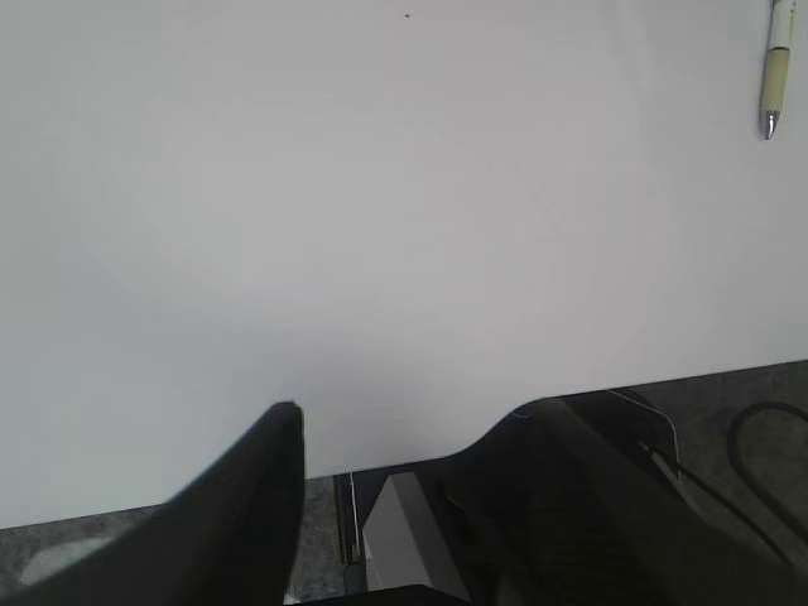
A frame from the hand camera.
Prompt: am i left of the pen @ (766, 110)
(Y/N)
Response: Y

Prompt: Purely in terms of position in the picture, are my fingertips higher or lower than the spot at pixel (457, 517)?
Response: higher

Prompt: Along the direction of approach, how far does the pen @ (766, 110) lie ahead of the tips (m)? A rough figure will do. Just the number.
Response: 0.28

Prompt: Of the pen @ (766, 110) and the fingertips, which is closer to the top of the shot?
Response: the pen @ (766, 110)

